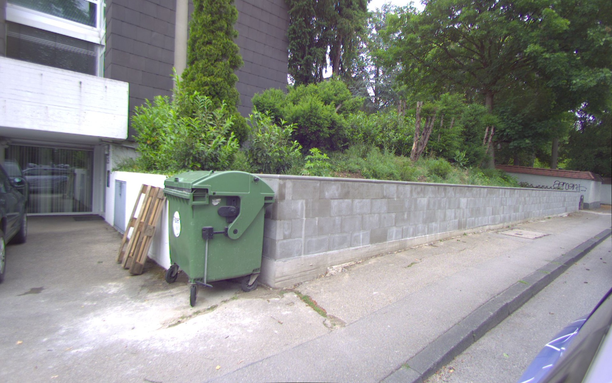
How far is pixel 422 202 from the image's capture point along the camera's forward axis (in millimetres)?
6380

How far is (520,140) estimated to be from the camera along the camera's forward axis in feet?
57.3

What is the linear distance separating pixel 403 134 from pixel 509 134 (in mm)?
9836

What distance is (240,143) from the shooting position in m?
5.88

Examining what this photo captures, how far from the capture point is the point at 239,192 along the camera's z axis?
355 centimetres

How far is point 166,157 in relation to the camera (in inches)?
190

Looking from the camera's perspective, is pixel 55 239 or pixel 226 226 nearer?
pixel 226 226

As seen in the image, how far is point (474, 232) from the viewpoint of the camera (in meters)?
8.02

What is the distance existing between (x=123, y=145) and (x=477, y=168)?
42.7 feet

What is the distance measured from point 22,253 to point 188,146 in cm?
334

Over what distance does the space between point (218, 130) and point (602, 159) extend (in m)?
25.0

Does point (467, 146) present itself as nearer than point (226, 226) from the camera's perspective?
No

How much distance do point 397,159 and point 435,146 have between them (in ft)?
12.5

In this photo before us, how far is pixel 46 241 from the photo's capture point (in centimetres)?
609

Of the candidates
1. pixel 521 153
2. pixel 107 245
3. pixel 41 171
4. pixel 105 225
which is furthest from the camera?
pixel 521 153

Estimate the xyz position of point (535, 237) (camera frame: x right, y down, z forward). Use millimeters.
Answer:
(5913, 1203, 8007)

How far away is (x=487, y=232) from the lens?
26.9 ft

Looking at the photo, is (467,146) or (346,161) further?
(467,146)

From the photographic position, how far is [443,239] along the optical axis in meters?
6.94

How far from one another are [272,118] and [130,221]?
3.79 m

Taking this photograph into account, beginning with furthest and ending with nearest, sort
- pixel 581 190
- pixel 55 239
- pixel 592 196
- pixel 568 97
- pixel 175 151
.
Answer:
pixel 592 196 > pixel 581 190 > pixel 568 97 > pixel 55 239 > pixel 175 151

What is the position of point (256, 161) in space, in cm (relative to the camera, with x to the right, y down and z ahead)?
(-87, -48, 607)

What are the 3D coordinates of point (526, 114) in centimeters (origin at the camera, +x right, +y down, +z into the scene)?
(1274, -399, 1794)
